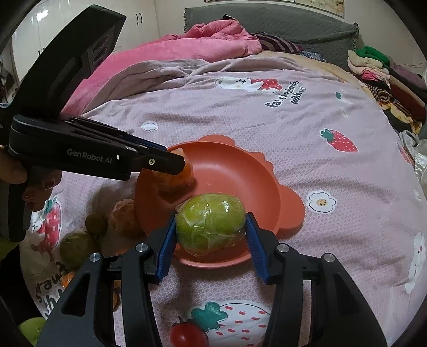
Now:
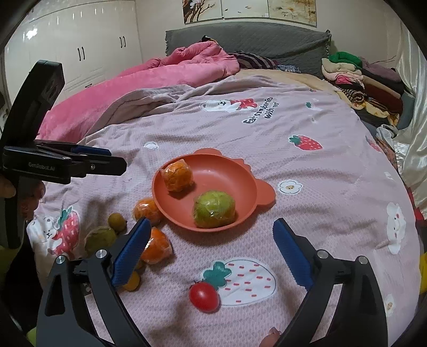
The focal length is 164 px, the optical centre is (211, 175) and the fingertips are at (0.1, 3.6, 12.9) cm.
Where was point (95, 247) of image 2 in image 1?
[71, 254]
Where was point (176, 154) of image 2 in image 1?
[178, 139]
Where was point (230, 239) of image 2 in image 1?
[232, 276]
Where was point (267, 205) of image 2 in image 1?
[291, 230]
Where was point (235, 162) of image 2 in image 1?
[253, 158]
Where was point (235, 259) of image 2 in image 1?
[235, 302]
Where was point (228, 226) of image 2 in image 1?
[230, 263]
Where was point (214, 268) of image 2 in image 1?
[206, 308]
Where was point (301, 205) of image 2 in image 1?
[335, 234]
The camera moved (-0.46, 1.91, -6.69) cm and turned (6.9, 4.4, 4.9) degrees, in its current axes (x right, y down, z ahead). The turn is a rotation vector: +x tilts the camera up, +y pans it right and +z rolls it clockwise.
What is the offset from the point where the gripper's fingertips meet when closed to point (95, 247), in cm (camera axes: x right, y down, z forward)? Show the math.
In image 1: (71, 254)
Lens distortion: too large to triangulate
Depth by eye ≈ 15.0 cm
Right of the camera ≈ -14.2 cm
Down from the camera ≈ 8.8 cm
From the fingertips = (right, down, depth) - fingertips = (-14.2, 8.8, 15.0) - (0.1, 3.6, 12.9) = (-14.3, 5.2, 2.1) cm
If I closed now, would that point be between the fingertips? no
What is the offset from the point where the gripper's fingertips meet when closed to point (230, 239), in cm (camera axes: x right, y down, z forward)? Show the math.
In image 1: (232, 276)
Lens distortion: too large to triangulate
Depth by eye ≈ 16.8 cm
Right of the camera ≈ 2.1 cm
Down from the camera ≈ 7.0 cm
From the fingertips = (right, down, depth) - fingertips = (2.1, 7.0, 16.8) - (0.1, 3.6, 12.9) = (2.0, 3.4, 3.9) cm
If I closed now, would that point be between the fingertips? no
